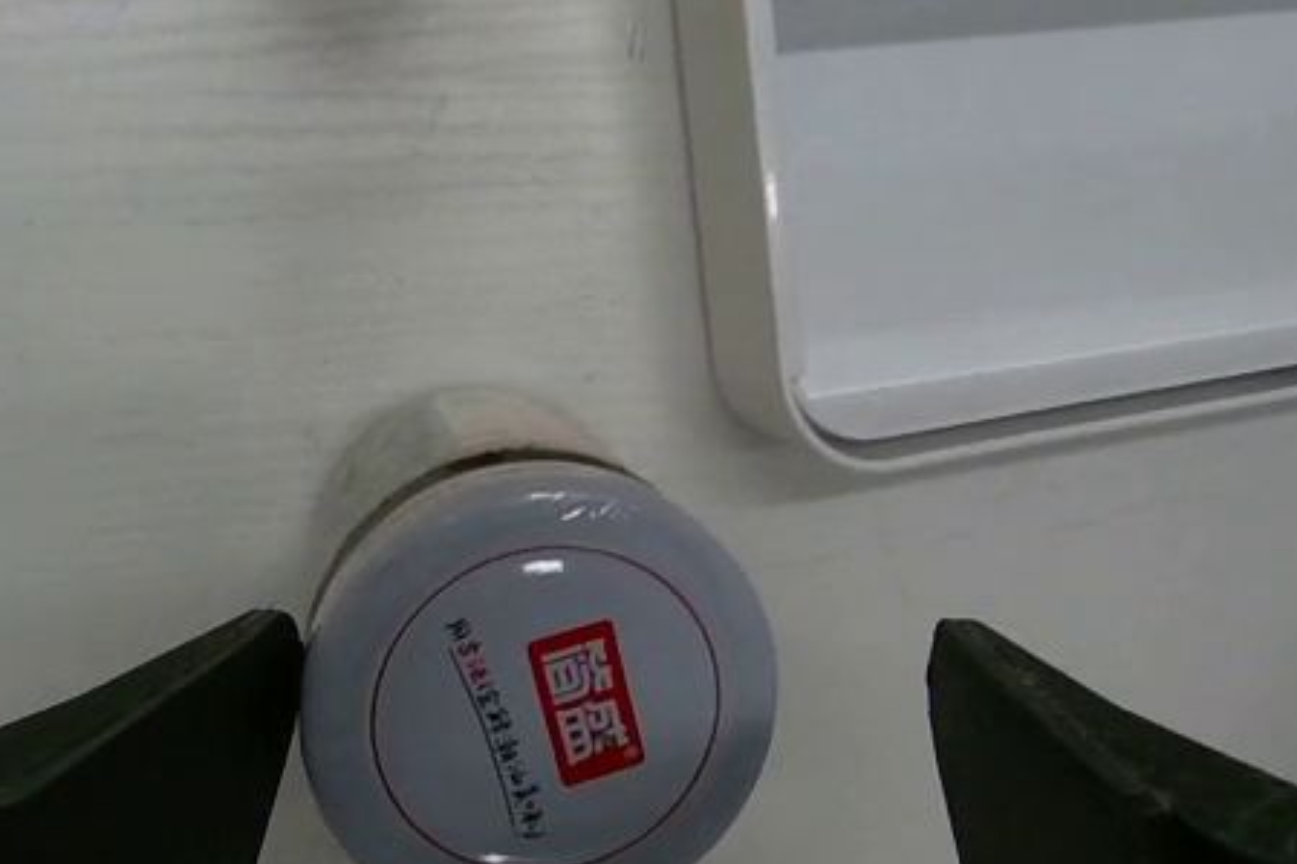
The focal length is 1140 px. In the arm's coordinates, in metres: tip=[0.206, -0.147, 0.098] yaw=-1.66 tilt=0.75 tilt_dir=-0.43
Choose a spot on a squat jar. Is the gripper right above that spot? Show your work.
Squat jar: at (538, 692)
Going straight down, the gripper lands at: (607, 641)
Gap right in the image ≈ -0.011 m
Gap up in the image ≈ -0.003 m
Image right, in the arm's axes = (cos(yaw), sin(yaw)) = (cos(-1.66), sin(-1.66)) = (-0.089, -0.996)
Image up, in the arm's axes = (-sin(yaw), cos(yaw)) = (0.996, -0.089)
Move = gap right × image right + gap up × image up = -0.011 × (-0.089, -0.996) + (-0.003) × (0.996, -0.089) = (-0.002, 0.011) m
New position = tip + move = (0.206, -0.147) + (-0.002, 0.011) = (0.204, -0.136) m
Distance to move = √((-0.002)² + 0.011²) = 0.011 m
Lined up (within 0.02 m)? 0.011 < 0.02, so yes
